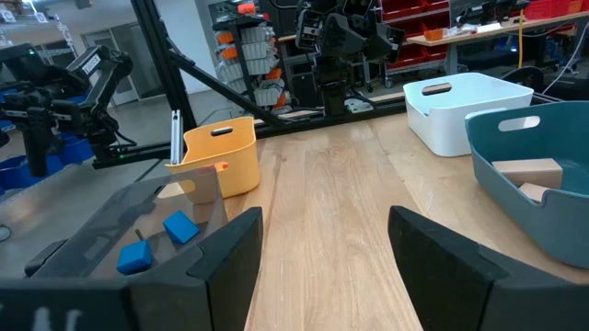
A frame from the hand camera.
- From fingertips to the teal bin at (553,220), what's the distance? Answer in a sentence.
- The distance separating the teal bin at (553,220) from the fingertips is 9.0 in.
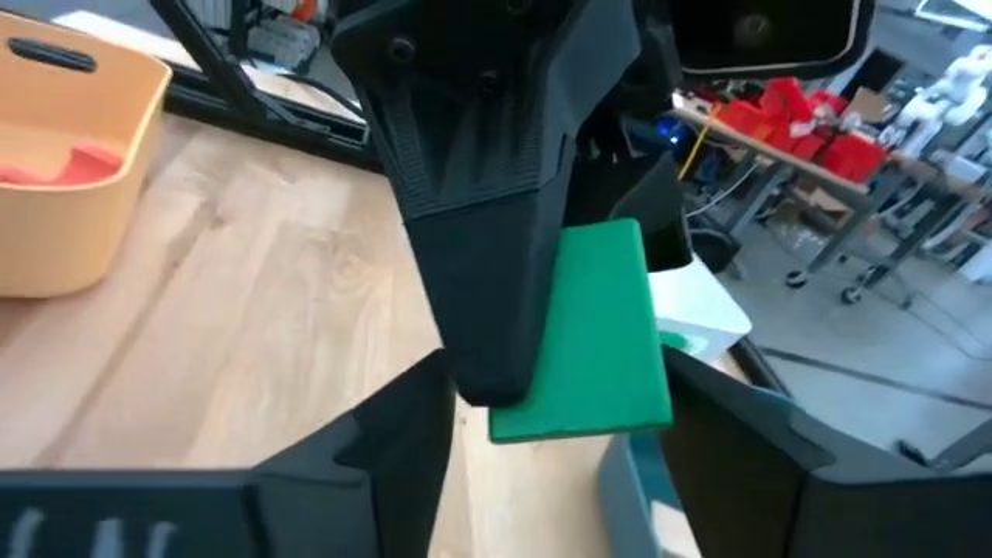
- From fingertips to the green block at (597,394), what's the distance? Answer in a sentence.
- The distance separating the green block at (597,394) from the fingertips is 1.0 in.
